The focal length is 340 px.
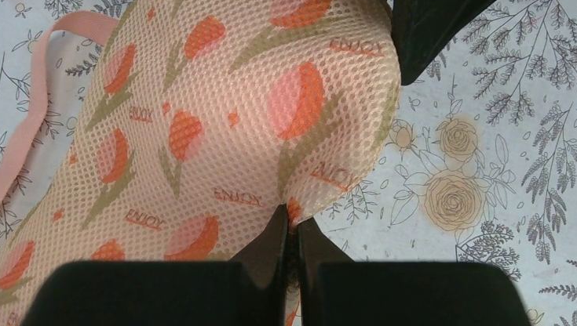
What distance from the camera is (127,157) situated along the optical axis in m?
0.173

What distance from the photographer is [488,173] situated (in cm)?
22.0

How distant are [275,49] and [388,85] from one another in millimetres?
48

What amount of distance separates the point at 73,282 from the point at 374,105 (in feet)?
0.358

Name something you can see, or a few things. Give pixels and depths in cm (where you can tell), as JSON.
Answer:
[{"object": "bag", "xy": [224, 108], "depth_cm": 14.2}, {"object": "plain pink band", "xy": [34, 124]}]

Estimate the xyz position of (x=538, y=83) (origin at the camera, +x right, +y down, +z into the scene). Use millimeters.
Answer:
(172, -55, 225)

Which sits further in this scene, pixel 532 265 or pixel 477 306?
pixel 532 265

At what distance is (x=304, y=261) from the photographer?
0.281 ft

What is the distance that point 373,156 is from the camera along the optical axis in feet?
0.399

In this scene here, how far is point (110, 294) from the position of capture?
33 millimetres

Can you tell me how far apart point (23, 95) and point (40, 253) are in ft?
0.348

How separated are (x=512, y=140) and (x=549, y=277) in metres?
0.094

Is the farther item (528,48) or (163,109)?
(528,48)

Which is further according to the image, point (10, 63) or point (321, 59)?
point (10, 63)

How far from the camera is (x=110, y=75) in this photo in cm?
18.5

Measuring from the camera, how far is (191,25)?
0.157 metres

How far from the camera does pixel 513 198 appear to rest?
219 millimetres

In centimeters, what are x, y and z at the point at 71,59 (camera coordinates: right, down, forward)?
(-14.0, -6.7, 22.1)
